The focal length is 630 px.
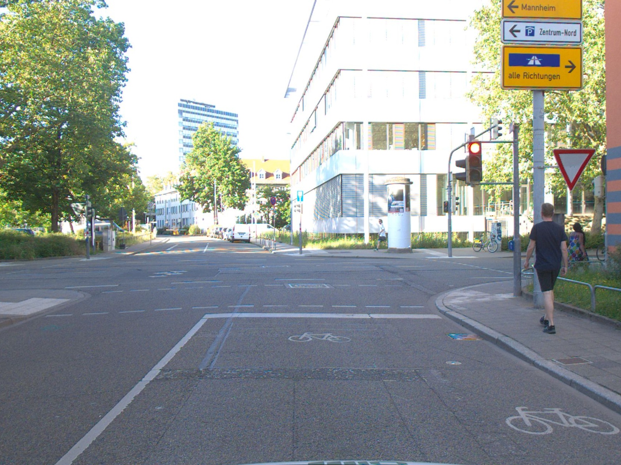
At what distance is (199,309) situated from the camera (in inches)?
480

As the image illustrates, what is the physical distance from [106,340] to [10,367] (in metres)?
1.77

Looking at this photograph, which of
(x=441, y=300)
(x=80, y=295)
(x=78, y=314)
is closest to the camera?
(x=78, y=314)

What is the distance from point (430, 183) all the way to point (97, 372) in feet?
140

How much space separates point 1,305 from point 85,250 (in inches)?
996

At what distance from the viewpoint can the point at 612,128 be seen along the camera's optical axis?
16.9 m

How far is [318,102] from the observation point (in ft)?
196

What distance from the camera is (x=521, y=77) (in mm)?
11029

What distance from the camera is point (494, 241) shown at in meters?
35.8

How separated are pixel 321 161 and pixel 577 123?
26.8 m

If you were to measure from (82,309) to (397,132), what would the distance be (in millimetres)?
37080

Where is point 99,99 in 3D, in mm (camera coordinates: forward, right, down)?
(32353, -10826, -6528)

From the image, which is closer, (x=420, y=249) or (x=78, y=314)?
(x=78, y=314)

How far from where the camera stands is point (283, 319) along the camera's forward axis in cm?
1068

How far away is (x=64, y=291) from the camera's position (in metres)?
17.2

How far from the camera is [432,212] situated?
47.8 metres

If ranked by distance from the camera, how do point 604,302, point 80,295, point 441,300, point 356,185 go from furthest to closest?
point 356,185, point 80,295, point 441,300, point 604,302

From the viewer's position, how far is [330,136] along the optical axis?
5265 centimetres

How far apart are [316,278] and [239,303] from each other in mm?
6157

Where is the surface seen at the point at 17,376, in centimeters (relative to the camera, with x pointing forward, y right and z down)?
(715, -330, 155)

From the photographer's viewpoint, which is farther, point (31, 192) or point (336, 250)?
point (31, 192)

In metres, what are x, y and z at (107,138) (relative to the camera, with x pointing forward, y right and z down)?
(37.01, -11.88, -5.29)

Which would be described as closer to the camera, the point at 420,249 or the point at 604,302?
the point at 604,302
